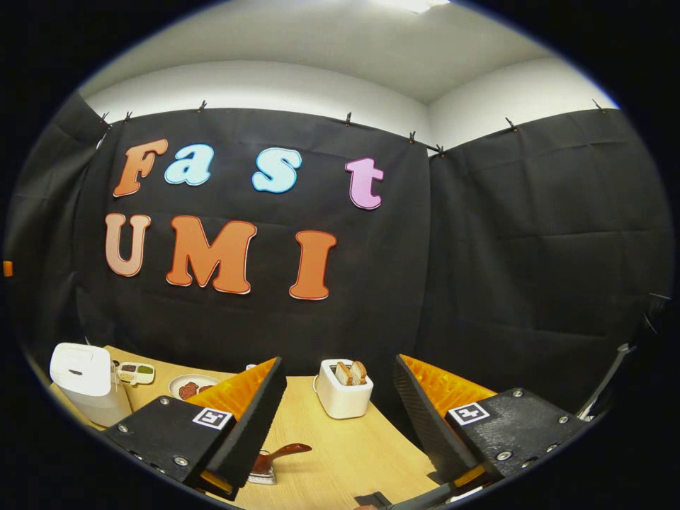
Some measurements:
Input: how far apart pixel (300, 304) and pixel (172, 237)
A) 131.0 centimeters
B) 63.1 centimeters
Output: B)
Input: Note to self: check how much farther pixel (399, 100) is from the camera than pixel (467, 357).
A) 34.0 centimeters
B) 20.7 centimeters
C) 56.1 centimeters
Output: C)
Input: Which sits further from the lens, pixel (329, 411) or pixel (396, 305)?
A) pixel (329, 411)
B) pixel (396, 305)
Output: B)
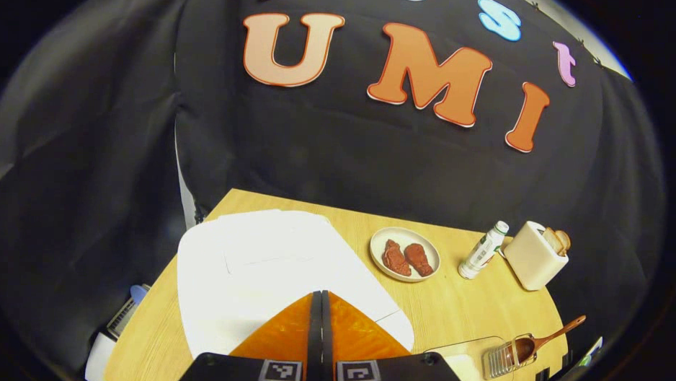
Input: how far apart the upright white bottle at (482, 250) and the wooden tabletop at (434, 307)
A) 19.2 centimeters
B) 42.0 centimeters
Output: A)
Input: Note to self: check how much farther the small plate at (404, 253) is from the camera than the wooden tabletop at (434, 307).
A) 13.0 centimeters
B) 21.8 centimeters
Output: A)
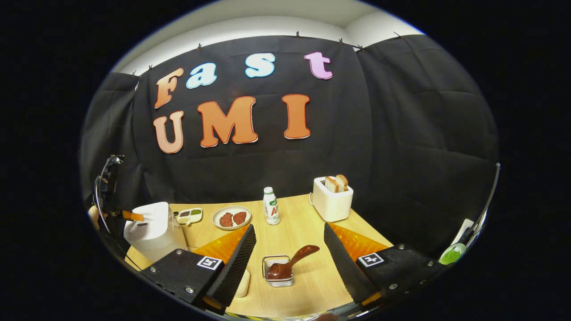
Input: how far apart the small white bottle at (270, 211) and pixel (312, 83)
A) 58.3 centimeters
B) 26.4 centimeters
C) 86.7 centimeters
D) 39.2 centimeters
Output: C)
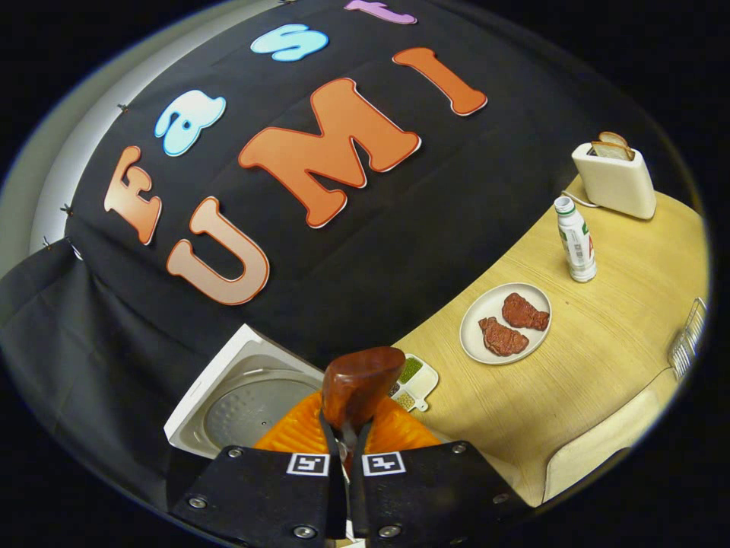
Input: how far apart pixel (501, 284) and the dark reddish-brown wooden spoon at (360, 383)
A) 60.1 centimeters
B) 246.7 centimeters
C) 121.8 centimeters
Output: A)
